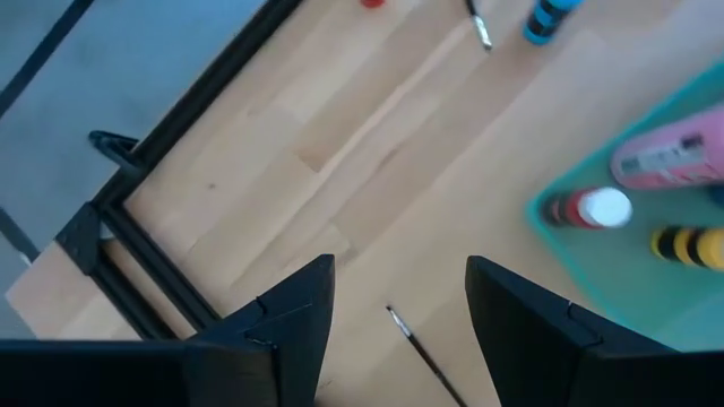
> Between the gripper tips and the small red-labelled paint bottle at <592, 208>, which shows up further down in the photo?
The gripper tips.
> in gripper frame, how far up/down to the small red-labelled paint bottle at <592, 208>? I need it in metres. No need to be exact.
Down: 0.03 metres.
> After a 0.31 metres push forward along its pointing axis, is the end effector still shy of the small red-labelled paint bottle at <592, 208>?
No.
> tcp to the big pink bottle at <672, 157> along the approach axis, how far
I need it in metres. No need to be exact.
0.16 metres.
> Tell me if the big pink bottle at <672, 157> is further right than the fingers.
Yes.
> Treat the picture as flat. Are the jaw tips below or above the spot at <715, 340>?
Above.
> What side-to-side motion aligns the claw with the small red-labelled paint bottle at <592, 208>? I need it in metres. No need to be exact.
Right: 0.15 metres.
